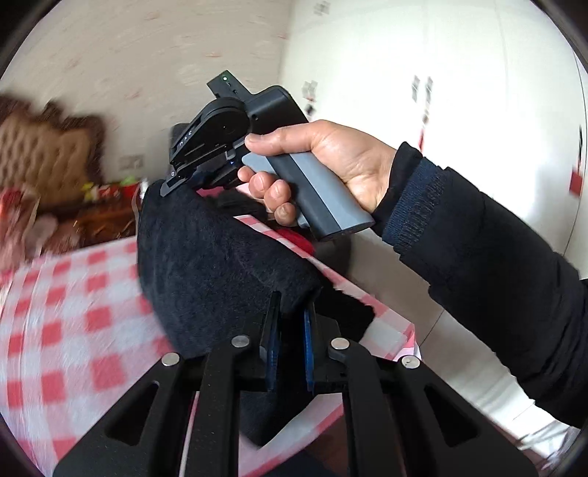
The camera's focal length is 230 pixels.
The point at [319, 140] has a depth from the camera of 0.15 m.
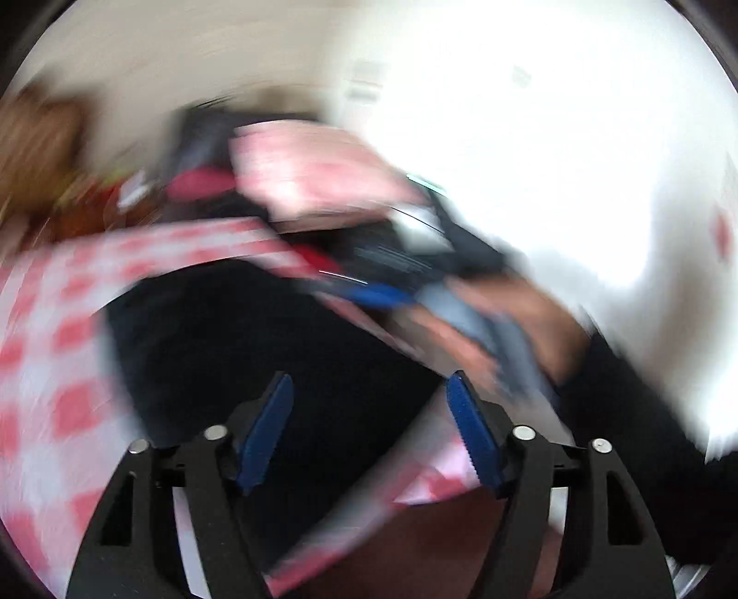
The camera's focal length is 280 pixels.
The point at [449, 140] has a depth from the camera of 0.86 m.
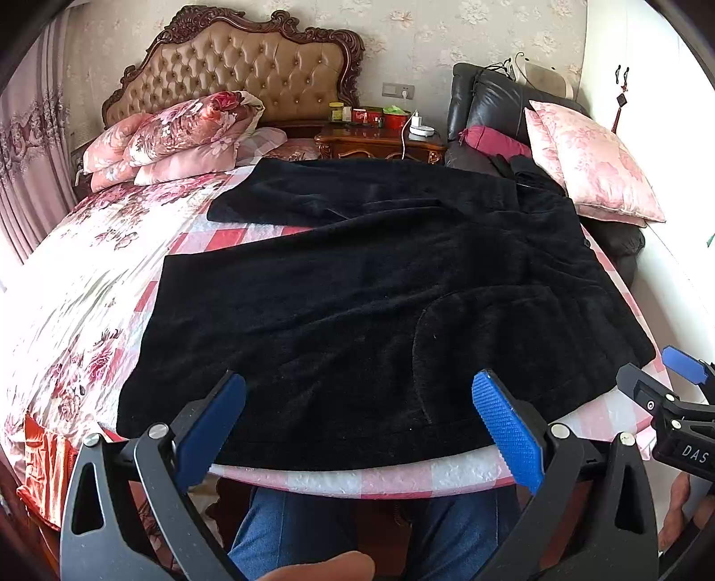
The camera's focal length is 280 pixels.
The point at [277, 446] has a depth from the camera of 0.19 m.
